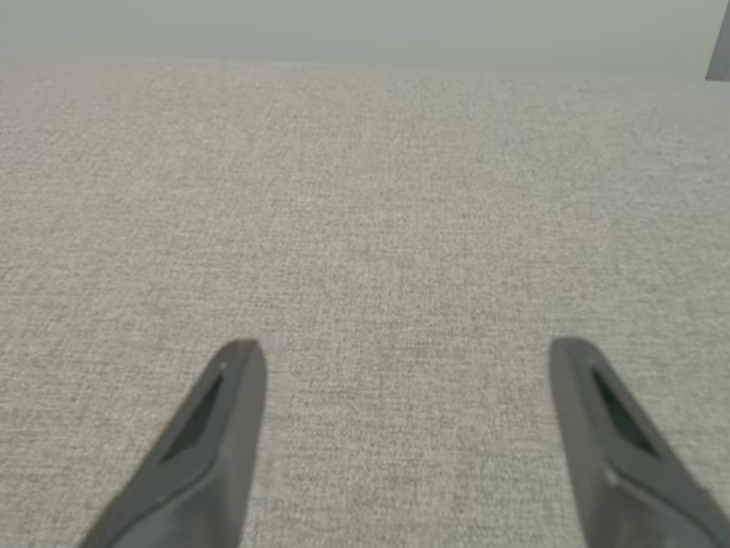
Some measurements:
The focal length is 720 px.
What's the depth to the spot at pixel <398, 356>, in meters? 0.208 m
What's the depth to the spot at pixel <287, 477>, in meters? 0.179 m
What's the depth to the spot at pixel <244, 47>, in meters? 0.658 m
What's the depth to the spot at pixel <644, 212>, in meters? 0.262 m
What's the depth to the spot at pixel <571, 91>, in meters? 0.366 m
What's the depth to the spot at pixel <191, 47>, in meters? 0.662 m
Find the distance between the spot at pixel <340, 267> and the camera. (Unit: meters) 0.240 m
